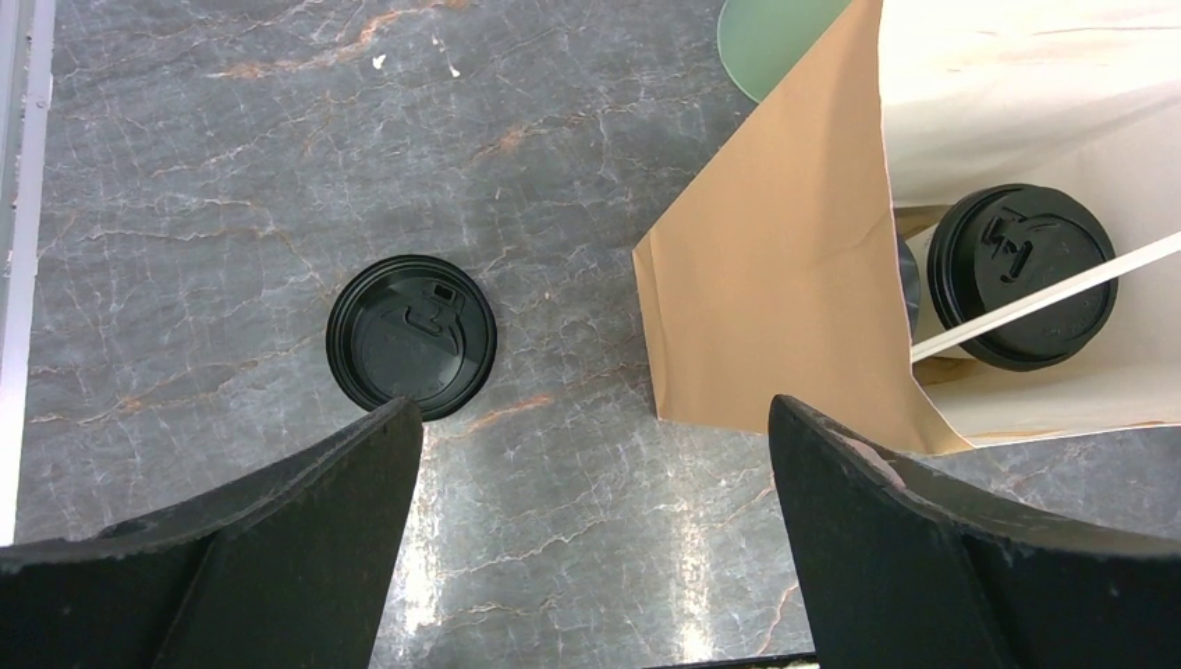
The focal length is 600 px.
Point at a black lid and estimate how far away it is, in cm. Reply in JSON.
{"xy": [411, 326], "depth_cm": 34.1}
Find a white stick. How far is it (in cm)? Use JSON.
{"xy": [936, 340], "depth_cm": 23.3}
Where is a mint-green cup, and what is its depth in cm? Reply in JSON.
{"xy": [769, 28], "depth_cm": 36.7}
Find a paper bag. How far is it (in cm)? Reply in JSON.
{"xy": [765, 257], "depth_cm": 20.3}
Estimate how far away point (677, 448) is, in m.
0.384
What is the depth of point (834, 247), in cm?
16.0
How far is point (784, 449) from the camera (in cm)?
13.5
